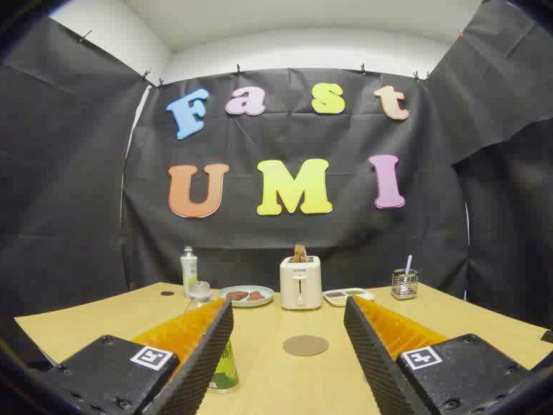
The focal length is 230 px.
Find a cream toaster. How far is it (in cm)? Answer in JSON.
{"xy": [300, 282], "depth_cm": 63.1}
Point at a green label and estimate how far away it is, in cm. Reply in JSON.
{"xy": [224, 371], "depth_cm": 21.8}
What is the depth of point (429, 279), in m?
0.933
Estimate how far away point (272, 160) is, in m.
1.063
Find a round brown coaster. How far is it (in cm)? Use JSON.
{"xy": [306, 345], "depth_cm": 39.5}
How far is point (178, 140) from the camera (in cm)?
105.6
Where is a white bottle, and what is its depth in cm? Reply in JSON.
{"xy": [188, 269], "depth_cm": 71.0}
